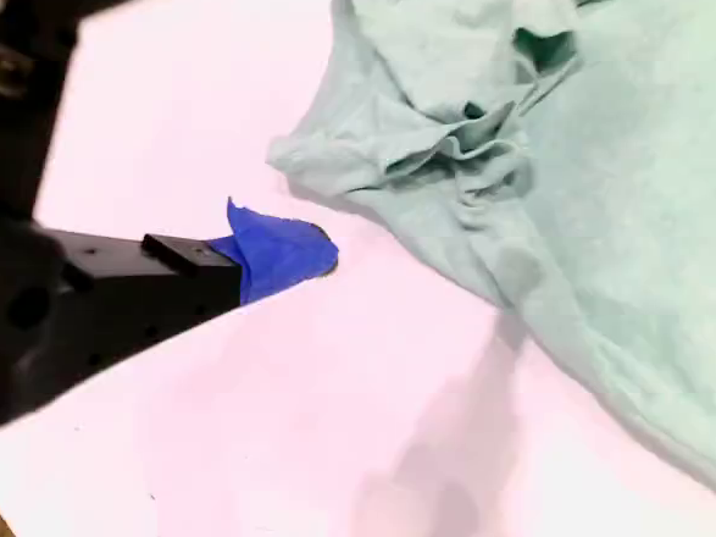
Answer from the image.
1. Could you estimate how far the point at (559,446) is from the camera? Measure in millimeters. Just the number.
169
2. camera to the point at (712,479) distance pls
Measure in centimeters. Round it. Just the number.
15
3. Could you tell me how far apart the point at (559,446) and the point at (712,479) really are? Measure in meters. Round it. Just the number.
0.04
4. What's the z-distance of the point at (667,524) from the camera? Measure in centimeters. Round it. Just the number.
15
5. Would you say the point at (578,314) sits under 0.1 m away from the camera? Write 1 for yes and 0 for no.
0
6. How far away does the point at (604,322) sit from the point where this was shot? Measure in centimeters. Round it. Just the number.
16
